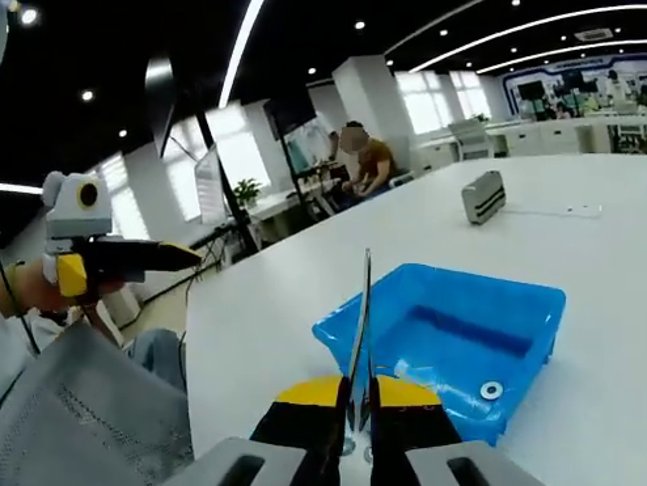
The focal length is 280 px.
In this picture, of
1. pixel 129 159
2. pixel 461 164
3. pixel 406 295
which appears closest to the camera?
pixel 406 295

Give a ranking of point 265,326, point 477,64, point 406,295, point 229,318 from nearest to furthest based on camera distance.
point 406,295
point 265,326
point 229,318
point 477,64

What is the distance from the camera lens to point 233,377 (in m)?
0.274

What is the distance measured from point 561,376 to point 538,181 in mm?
568

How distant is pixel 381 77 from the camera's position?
3639 mm

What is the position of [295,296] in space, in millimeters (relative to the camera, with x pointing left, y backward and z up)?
(44, -420, -83)

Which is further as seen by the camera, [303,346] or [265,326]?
[265,326]

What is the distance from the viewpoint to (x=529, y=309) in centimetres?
15.5

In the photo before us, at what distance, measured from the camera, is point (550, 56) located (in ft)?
11.116

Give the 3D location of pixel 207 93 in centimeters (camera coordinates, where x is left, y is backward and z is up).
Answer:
(182.0, -349.7, 222.9)

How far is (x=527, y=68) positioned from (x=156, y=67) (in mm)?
7063

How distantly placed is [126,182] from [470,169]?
4.596 m

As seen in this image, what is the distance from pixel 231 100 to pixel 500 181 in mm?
4778

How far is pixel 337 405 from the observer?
7.8 cm

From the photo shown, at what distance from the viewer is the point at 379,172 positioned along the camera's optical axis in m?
2.111

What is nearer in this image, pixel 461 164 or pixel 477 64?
pixel 461 164

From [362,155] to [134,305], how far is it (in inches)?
147.35

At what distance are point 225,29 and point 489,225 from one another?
313.4 cm

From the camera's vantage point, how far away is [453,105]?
5.182 m

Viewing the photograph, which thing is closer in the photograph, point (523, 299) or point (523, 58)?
point (523, 299)

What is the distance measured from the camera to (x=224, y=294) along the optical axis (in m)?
0.555

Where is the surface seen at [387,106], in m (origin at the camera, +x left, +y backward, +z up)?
(-0.913, -3.738, 2.064)

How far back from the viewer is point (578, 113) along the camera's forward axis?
2.862 metres
